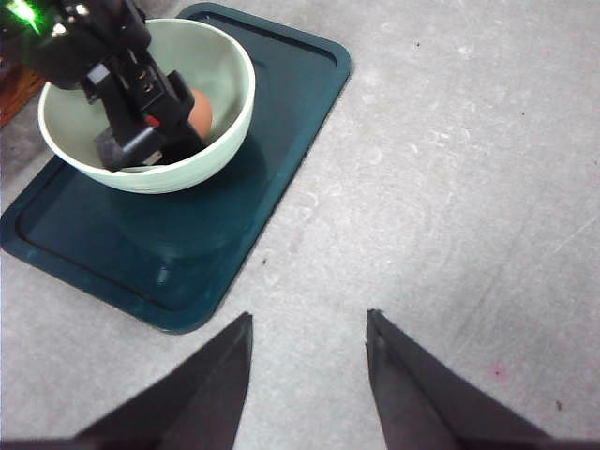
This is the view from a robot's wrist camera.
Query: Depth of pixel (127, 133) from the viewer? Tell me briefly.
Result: Estimated at 8.8 in.
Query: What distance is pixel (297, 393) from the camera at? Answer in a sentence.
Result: That's 9.8 in.
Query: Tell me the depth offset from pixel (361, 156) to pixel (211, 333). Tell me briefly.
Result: About -2.3 in.
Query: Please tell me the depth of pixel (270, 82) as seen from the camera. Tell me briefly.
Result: 13.7 in from the camera.
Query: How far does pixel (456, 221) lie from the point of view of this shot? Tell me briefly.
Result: 11.7 in, roughly.
